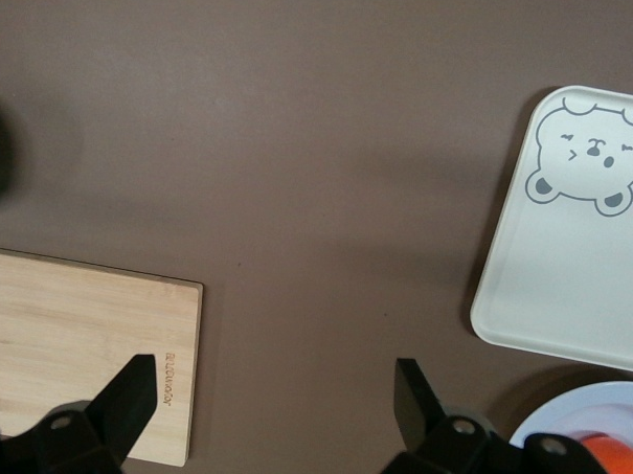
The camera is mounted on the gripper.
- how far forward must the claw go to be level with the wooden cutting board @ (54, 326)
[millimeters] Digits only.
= 286
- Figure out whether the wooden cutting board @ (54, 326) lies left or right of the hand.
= left
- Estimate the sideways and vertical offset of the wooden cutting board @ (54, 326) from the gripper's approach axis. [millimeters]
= 270 left, 76 down
